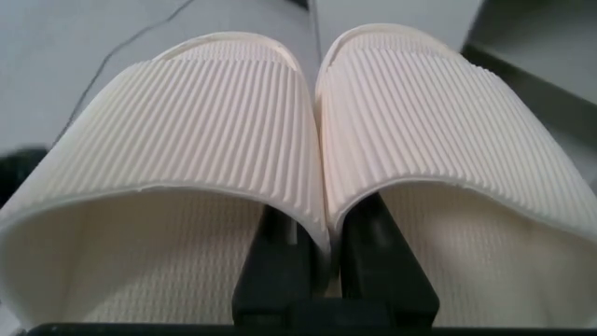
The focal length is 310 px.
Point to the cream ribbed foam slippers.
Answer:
(214,140)

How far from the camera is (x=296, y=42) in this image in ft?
2.582

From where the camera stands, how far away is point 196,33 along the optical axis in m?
0.972

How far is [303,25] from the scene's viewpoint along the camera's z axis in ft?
2.438
